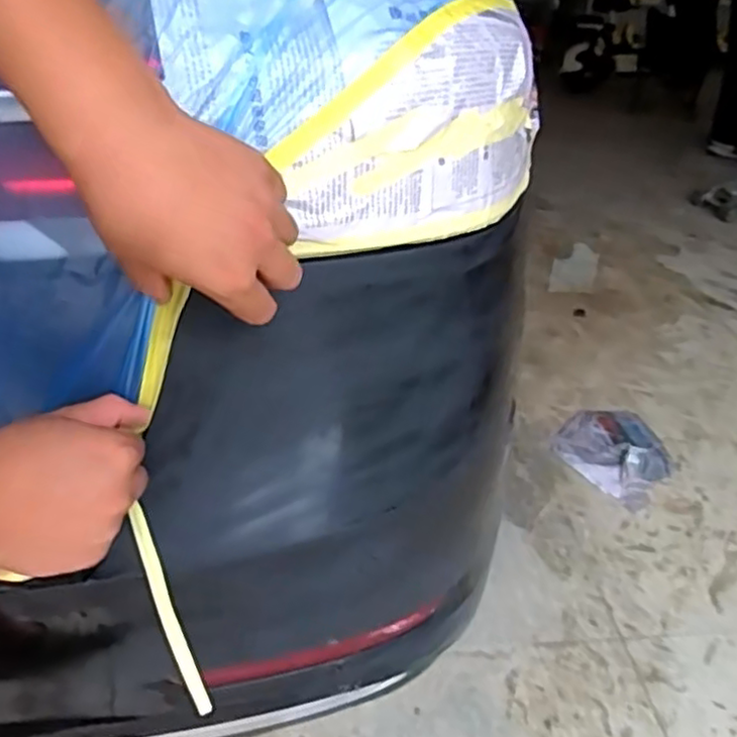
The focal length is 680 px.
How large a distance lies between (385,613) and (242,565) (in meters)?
0.154

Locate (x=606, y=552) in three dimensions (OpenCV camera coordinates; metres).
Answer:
(0.452, 0.351, 1.289)

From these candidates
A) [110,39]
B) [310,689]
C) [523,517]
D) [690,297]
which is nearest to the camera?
[110,39]

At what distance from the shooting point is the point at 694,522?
4.446 feet

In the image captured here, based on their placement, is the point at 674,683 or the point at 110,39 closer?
the point at 110,39

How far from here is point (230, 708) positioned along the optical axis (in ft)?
1.924

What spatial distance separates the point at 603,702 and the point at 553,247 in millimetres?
1714

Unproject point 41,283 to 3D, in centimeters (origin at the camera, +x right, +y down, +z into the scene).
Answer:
(-20.4, -5.3, 42.4)

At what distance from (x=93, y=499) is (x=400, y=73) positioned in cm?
31.6

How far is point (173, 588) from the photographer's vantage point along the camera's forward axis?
1.593 feet

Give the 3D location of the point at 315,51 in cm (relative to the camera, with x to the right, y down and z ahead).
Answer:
(-3.2, -19.2, 41.2)

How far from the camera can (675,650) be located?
3.647 ft

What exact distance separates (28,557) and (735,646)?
113.8 centimetres

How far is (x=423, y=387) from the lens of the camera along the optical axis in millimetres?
515

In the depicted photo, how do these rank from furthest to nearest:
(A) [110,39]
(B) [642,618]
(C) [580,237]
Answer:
(C) [580,237]
(B) [642,618]
(A) [110,39]

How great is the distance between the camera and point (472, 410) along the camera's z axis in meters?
0.543

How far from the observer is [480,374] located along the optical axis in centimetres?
54.5

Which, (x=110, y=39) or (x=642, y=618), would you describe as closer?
(x=110, y=39)

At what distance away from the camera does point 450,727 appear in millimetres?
1008

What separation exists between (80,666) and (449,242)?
54.7 cm

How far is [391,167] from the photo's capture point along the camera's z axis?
1.467ft

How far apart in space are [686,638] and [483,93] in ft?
3.363

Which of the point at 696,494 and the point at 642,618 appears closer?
the point at 642,618
